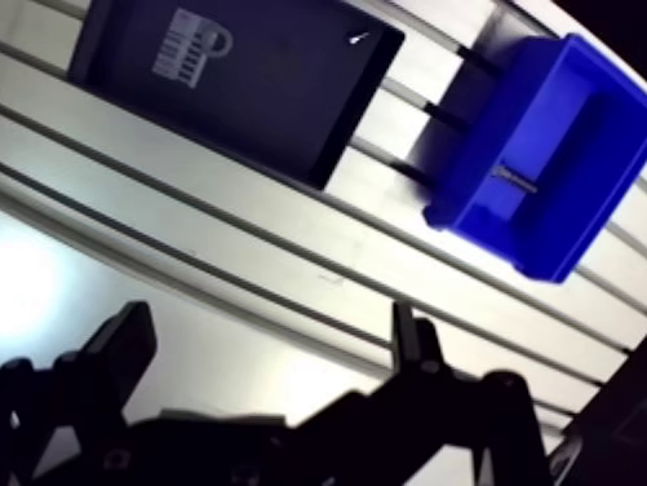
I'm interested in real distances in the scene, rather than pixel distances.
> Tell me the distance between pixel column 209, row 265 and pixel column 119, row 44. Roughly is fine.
Approximately 20 cm.
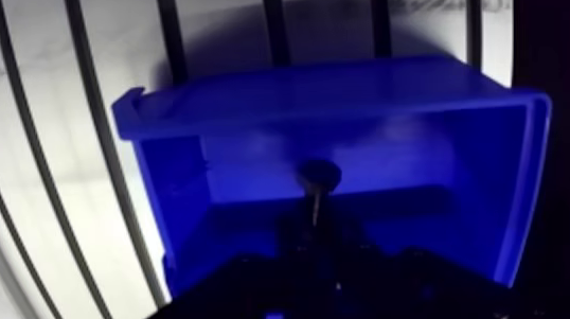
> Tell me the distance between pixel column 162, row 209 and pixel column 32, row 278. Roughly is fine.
Approximately 17 cm.
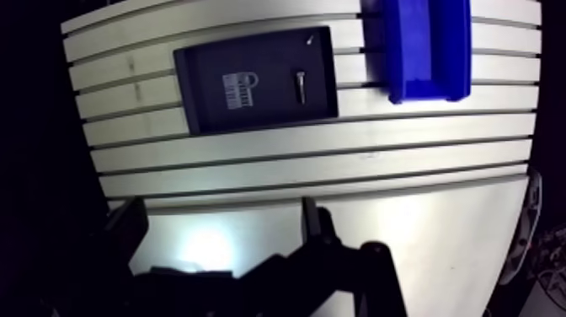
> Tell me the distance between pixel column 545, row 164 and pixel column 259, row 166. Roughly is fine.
Approximately 195 cm.
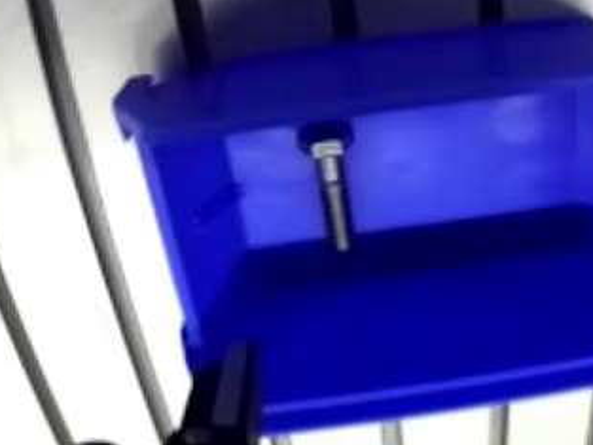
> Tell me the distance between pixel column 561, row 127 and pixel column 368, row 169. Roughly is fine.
Approximately 7 cm.
